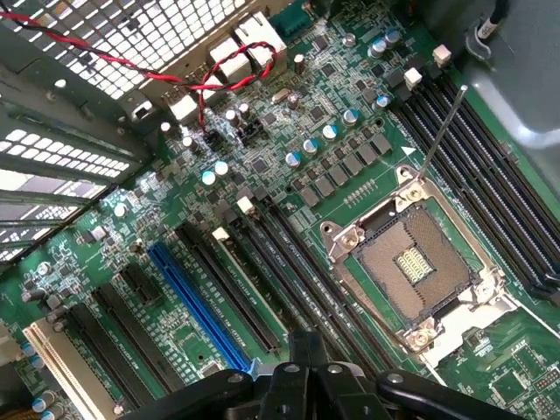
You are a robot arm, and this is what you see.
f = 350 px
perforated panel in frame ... 1
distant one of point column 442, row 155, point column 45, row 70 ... point column 442, row 155
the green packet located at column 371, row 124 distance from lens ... green packet not visible
